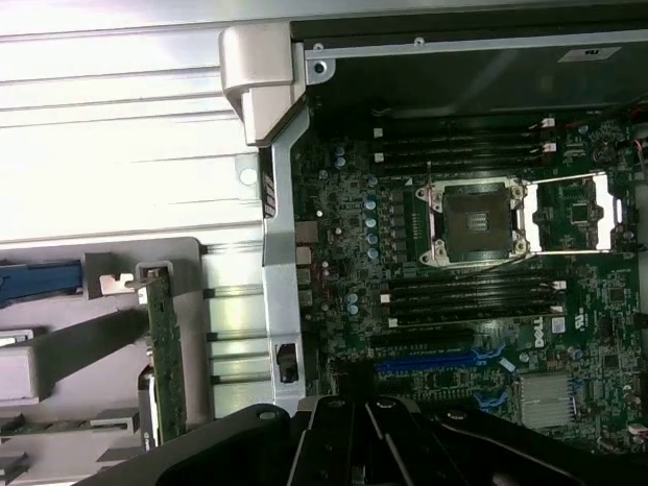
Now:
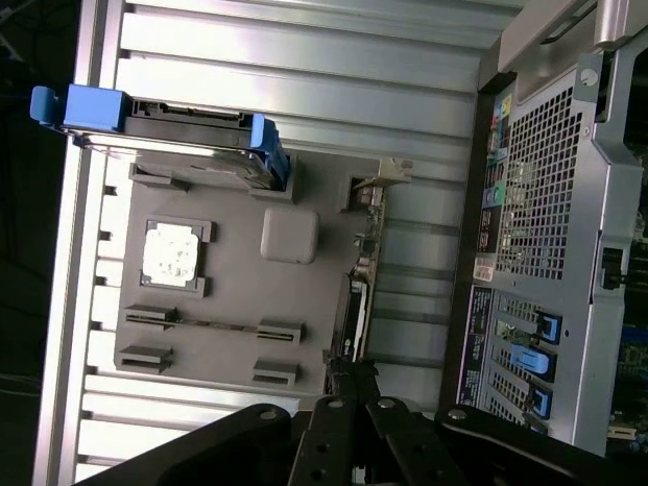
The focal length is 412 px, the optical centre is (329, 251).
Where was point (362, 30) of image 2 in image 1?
[146, 115]
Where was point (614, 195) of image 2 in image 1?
[272, 295]
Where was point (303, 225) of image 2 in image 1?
[18, 365]
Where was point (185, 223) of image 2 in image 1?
[7, 336]
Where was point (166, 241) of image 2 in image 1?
out of view
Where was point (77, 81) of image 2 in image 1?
out of view
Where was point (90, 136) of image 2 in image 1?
out of view
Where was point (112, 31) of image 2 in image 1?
out of view
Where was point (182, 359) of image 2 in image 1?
[35, 462]
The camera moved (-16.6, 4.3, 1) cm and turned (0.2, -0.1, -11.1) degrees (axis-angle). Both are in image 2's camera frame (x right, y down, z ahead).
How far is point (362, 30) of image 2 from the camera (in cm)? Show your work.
Match in image 1: (146, 115)
Lens distortion: small
With the camera's turn undone = (146, 115) rotated by (-0.2, 0.1, 11.1) degrees = (176, 84)
Parallax in x = 176 - 362 = -186 px
Pixels from centre = 176 - 329 = -153 px
Depth = (focal length * move right - pixels from centre * move ahead) / parallax = (412 * (-16.6) - (-153) * 1) / (-186) = (-6839.2 - (-153)) / (-186) = -6686.2 / (-186) = 35.9 cm
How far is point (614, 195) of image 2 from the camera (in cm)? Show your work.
Match in image 1: (272, 295)
Lens distortion: small
With the camera's turn undone = (272, 295) rotated by (-0.2, 0.1, 11.1) degrees = (265, 285)
Parallax in x = 265 - 614 = -349 px
Pixels from centre = 265 - 329 = -64 px
Depth = (focal length * move right - pixels from centre * move ahead) / parallax = (412 * (-16.6) - (-64) * 1) / (-349) = (-6839.2 - (-64)) / (-349) = -6775.2 / (-349) = 19.4 cm
